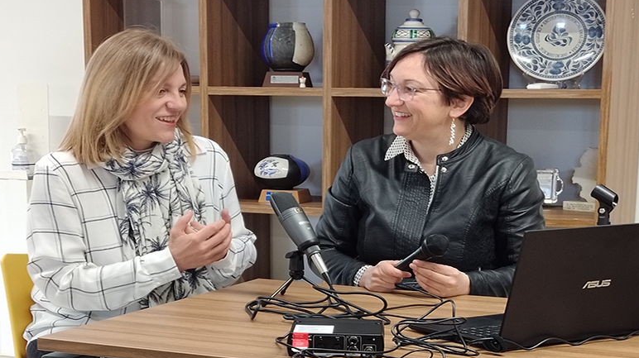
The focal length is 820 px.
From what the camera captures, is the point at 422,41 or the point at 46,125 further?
the point at 46,125

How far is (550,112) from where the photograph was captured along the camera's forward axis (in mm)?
2998

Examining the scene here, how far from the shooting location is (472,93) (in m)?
2.28

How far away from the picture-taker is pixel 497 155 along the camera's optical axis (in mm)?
2245

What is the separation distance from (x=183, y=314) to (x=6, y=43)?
2399 mm

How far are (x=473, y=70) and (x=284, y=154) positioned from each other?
4.02ft

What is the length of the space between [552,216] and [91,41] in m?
1.83

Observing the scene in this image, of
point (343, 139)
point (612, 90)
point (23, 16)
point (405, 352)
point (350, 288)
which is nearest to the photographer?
point (405, 352)

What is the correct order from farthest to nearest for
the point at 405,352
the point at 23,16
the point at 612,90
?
the point at 23,16, the point at 612,90, the point at 405,352

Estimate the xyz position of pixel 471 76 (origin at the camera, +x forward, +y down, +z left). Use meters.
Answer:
(2.28, -0.28, -0.42)

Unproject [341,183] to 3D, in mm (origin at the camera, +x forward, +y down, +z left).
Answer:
(2357, 14, -63)

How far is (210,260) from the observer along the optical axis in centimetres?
201

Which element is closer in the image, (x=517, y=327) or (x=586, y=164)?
(x=517, y=327)

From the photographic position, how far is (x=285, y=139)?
3379 mm

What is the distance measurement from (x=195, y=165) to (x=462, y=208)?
0.73m

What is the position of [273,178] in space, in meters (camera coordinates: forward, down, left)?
(3.12, 0.00, 0.17)

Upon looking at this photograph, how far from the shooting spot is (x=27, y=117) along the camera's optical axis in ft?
11.4

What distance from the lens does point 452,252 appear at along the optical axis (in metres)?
2.19

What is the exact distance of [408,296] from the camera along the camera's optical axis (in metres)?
1.90

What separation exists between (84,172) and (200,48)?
1099 mm

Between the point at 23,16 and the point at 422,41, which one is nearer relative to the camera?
the point at 422,41

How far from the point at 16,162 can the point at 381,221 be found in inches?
73.6

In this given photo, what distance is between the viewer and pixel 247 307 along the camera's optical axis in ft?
5.75
